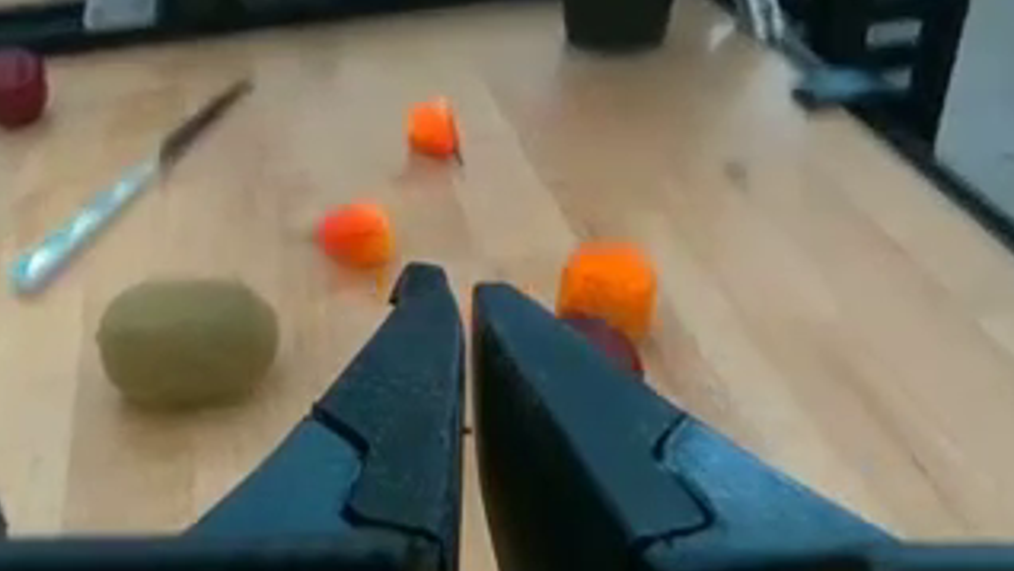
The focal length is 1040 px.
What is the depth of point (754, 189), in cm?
51.9
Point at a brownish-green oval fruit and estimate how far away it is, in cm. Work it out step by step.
Pixel: (192, 330)
Edge pixels: (100, 344), (275, 344)
Span in pixels = 275 - 100 = 175 px
Actual span: about 6.8 cm
Distance = focal length * actual span / span in pixels = 1040 * 6.8 / 175 = 40.4 cm
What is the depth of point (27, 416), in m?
0.41
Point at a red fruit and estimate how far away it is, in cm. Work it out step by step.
Pixel: (7, 68)
Edge pixels: (11, 49), (11, 129)
Span in pixels = 129 - 49 = 80 px
Actual span: about 4.9 cm
Distance = focal length * actual span / span in pixels = 1040 * 4.9 / 80 = 63.7 cm
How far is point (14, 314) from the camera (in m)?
0.47
